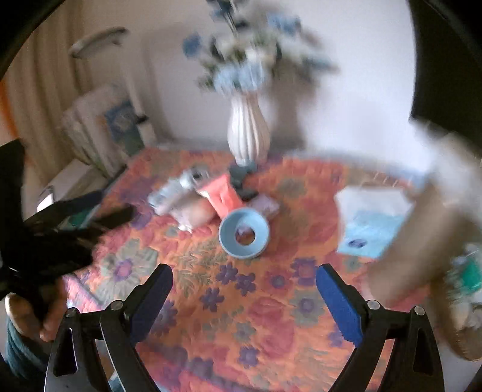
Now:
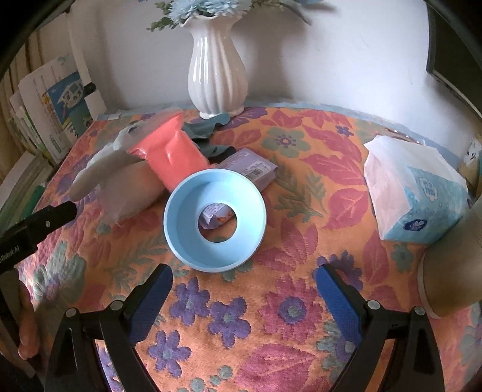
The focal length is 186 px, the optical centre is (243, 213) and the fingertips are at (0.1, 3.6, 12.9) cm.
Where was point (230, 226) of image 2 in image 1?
[251, 238]
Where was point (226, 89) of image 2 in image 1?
[254, 144]
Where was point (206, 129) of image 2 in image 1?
[240, 174]
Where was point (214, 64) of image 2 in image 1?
[246, 125]
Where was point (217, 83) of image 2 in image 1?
[248, 140]
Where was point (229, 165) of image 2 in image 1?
[253, 203]
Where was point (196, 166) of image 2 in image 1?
[236, 205]
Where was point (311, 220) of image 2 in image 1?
[296, 238]
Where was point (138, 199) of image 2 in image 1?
[199, 219]
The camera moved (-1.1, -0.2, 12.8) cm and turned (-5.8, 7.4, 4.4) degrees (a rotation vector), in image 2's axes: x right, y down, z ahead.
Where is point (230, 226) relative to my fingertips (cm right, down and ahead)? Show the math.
Same point in image 1: (251, 238)
Lens distortion: small
Without the rotation = (251, 238) rotated by (5.8, -7.4, -4.4) degrees = (228, 219)
Disparity in y = 219 - 226 = -7 px, too small to triangulate
Depth by eye: about 14.4 cm
Right of the camera = (x - centre x) * depth / focal length = (230 - 243) * 14.4 / 186 = -1.0 cm
Down from the camera = (y - centre y) * depth / focal length = (226 - 213) * 14.4 / 186 = 1.0 cm
From the fingertips = (right, down, depth) - fingertips = (-1.0, 1.0, 14.4) - (0.1, 3.6, 12.9) = (-1.1, -2.6, 1.5) cm
Between the fingers? no
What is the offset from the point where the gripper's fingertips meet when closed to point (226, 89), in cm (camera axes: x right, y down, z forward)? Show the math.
Same point in image 1: (254, 144)
Lens distortion: too large to triangulate
Depth by eye: about 21.5 cm
Right of the camera: about -2.4 cm
Down from the camera: about -17.2 cm
From the fingertips = (right, down, depth) - fingertips = (-2.4, -17.2, 21.5) - (0.1, 3.6, 12.9) = (-2.5, -20.8, 8.6) cm
Between the fingers? no
